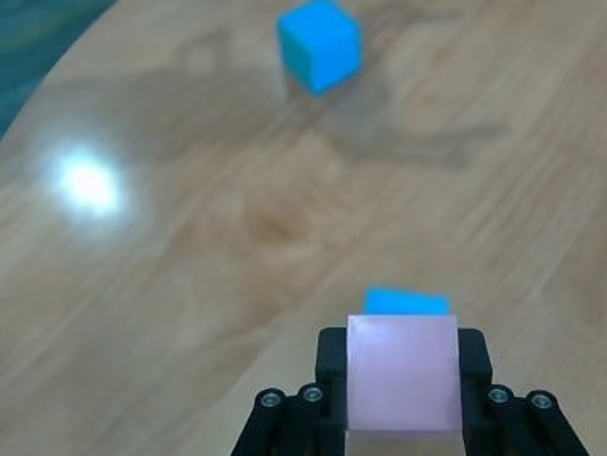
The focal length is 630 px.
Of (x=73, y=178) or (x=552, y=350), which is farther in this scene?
(x=73, y=178)

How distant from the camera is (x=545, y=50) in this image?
0.32 meters

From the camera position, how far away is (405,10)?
348mm

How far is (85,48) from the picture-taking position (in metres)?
0.35

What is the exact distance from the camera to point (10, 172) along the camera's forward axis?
1.016 feet

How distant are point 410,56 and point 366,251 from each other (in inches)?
4.76

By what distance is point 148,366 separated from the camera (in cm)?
25.6

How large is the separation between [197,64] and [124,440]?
0.19 meters

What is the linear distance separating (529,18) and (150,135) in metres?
0.22

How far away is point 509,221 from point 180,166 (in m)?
0.15

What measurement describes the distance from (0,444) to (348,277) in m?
0.14

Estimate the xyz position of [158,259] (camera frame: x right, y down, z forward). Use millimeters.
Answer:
(-62, 13, 279)

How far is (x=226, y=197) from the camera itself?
292 millimetres

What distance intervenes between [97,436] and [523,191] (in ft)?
0.67

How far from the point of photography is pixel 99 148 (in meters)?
0.31

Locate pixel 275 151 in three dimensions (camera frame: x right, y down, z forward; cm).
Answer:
(-1.3, -3.7, 30.3)

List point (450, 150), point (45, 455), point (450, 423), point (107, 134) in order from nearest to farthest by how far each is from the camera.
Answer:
point (450, 423) → point (45, 455) → point (450, 150) → point (107, 134)

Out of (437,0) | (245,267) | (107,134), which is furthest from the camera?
(437,0)

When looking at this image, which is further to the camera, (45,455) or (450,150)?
(450,150)

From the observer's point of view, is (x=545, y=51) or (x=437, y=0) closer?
(x=545, y=51)

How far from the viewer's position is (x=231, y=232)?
0.28m

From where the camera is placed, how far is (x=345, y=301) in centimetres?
26.2

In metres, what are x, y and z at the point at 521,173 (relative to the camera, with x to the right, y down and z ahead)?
(0.102, -0.025, 0.285)
